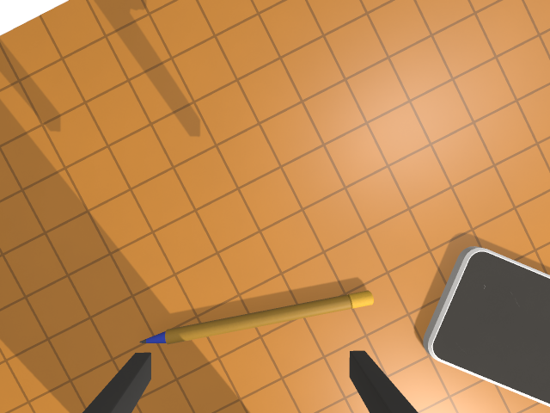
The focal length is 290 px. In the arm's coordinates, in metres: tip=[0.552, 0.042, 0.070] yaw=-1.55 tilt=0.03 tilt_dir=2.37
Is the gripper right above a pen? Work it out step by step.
Pen: pixel (262, 318)
Where the gripper would land: (254, 291)
Offset right in the picture ≈ 0.006 m
Offset up in the picture ≈ -0.014 m
Picture right, in the arm's axes = (cos(yaw), sin(yaw)) = (cos(-1.55), sin(-1.55)) = (0.021, -1.000)
Picture up, in the arm's axes = (-sin(yaw), cos(yaw)) = (1.000, 0.021)
Move = offset right * picture right + offset up * picture up = 0.006 * (0.021, -1.000) + (-0.014) * (1.000, 0.021) = (-0.014, -0.006) m
New position = tip + move = (0.552, 0.042) + (-0.014, -0.006) = (0.538, 0.036) m
Distance to move = sqrt((-0.014)^2 + (-0.006)^2) = 0.015 m
Lined up (within 0.02 m)? 0.015 < 0.02, so yes
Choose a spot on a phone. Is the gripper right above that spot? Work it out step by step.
Phone: pixel (530, 334)
Where the gripper would land: (254, 291)
Offset right in the picture ≈ 0.162 m
Offset up in the picture ≈ -0.021 m
Picture right, in the arm's axes = (cos(yaw), sin(yaw)) = (cos(-1.55), sin(-1.55)) = (0.021, -1.000)
Picture up, in the arm's axes = (-sin(yaw), cos(yaw)) = (1.000, 0.021)
Move = offset right * picture right + offset up * picture up = 0.162 * (0.021, -1.000) + (-0.021) * (1.000, 0.021) = (-0.018, -0.162) m
New position = tip + move = (0.552, 0.042) + (-0.018, -0.162) = (0.534, -0.120) m
Distance to move = sqrt((-0.018)^2 + (-0.162)^2) = 0.163 m
Lined up (within 0.02 m)? 0.163 >= 0.02, so no
